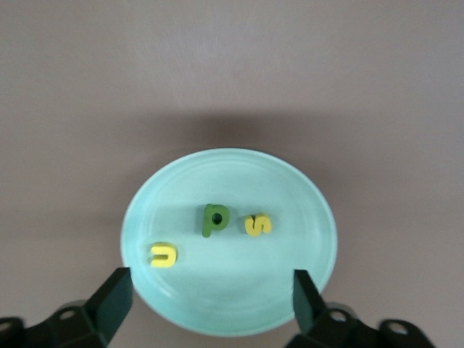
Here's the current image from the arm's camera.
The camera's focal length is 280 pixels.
Horizontally, the green plate at 304,202 is offset from the gripper to the right.
In the gripper's forward direction, the gap from the tips to the green plate at 304,202 measures 0.095 m.
According to the wrist camera, the green plate at 304,202 sits relative to the claw's center line at 0.024 m up.
